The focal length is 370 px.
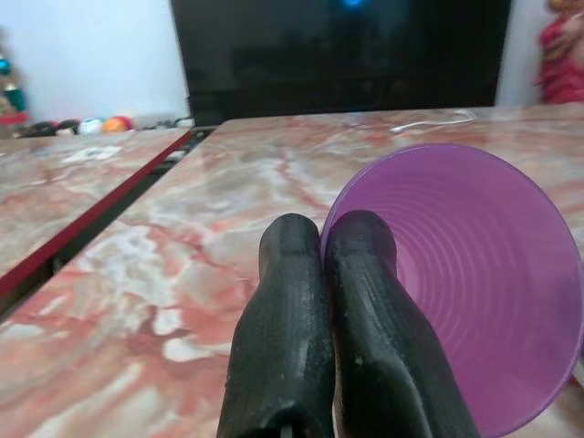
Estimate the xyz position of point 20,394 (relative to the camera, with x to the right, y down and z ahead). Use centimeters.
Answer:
(-18.0, 11.5, 23.8)

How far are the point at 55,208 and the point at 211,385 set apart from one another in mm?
441

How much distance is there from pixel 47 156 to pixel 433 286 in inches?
35.88

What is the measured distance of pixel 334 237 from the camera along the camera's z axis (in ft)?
0.295

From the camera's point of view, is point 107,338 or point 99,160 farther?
point 99,160

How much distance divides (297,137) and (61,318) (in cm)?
53.3

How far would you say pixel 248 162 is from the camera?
61.3 cm

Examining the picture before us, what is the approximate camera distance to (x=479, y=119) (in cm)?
75.4

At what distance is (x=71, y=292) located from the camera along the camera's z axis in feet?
1.083

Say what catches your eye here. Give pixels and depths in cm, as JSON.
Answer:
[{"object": "purple cup", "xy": [465, 283], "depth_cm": 13.6}]

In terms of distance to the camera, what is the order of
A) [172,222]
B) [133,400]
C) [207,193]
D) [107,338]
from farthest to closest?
1. [207,193]
2. [172,222]
3. [107,338]
4. [133,400]

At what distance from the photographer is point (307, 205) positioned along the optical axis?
1.472 ft

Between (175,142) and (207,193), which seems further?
(175,142)

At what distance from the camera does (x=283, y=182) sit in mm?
520

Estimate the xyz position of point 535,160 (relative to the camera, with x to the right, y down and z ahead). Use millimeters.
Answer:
(349, -87, 532)

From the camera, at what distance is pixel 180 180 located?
562 millimetres

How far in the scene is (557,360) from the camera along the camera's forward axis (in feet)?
0.329

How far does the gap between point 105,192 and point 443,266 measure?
1.883ft
